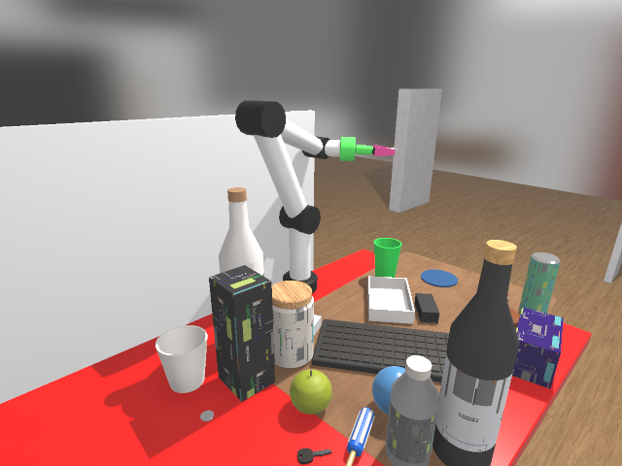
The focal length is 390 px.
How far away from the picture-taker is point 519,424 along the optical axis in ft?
1.868

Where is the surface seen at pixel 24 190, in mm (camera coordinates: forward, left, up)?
(738, 542, 80)

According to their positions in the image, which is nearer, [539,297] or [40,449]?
[40,449]

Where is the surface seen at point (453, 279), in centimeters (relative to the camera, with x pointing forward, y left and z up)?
(98.5, -36.0, -11.7)

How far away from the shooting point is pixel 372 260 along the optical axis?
1.096m

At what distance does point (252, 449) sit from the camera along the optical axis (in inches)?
20.75

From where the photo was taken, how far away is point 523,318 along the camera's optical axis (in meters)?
0.699

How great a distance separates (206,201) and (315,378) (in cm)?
60.1

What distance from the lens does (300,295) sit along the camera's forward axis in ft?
2.118

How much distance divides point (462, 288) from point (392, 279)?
0.574ft

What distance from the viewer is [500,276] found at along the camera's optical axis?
0.420m

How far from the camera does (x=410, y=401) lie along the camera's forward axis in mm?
466

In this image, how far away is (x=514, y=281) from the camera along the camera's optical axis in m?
2.382

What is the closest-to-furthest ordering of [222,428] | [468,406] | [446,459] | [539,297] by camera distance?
[468,406], [446,459], [222,428], [539,297]

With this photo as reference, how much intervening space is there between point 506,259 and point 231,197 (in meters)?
0.405

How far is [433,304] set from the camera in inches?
32.67

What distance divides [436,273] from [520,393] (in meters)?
0.418

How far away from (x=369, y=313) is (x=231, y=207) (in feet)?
1.216

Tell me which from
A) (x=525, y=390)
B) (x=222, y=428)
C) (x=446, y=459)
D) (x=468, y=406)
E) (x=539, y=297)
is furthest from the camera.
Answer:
(x=539, y=297)

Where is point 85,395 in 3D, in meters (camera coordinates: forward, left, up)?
(0.617, 0.357, -0.257)

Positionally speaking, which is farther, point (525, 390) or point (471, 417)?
point (525, 390)

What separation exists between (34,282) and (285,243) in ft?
2.202
